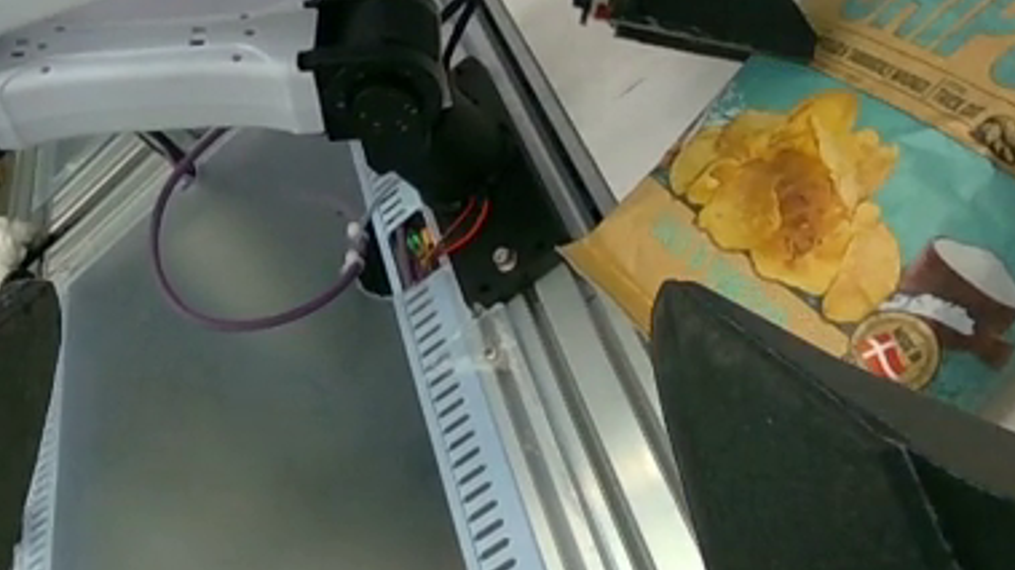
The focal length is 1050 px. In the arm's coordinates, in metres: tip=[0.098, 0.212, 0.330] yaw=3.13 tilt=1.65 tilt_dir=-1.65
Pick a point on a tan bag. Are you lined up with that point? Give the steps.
Tan bag: at (957, 116)
Where the gripper would land if it went straight down: below the picture
Offset right in the picture ~ 0.077 m
Offset up in the picture ~ 0.183 m
Picture right, in the arm's axes = (cos(yaw), sin(yaw)) = (cos(3.13), sin(3.13)) = (-1.000, 0.012)
Picture up, in the arm's axes = (-sin(yaw), cos(yaw)) = (-0.012, -1.000)
Move = offset right * picture right + offset up * picture up = 0.077 * (-1.000, 0.012) + 0.183 * (-0.012, -1.000) = (-0.079, -0.182) m
Goal = tip + move = (0.098, 0.212) + (-0.079, -0.182) = (0.019, 0.030) m
Length of the move = sqrt((-0.079)**2 + (-0.182)**2) = 0.198 m
Lined up (within 0.02 m)? 0.198 >= 0.02, so no
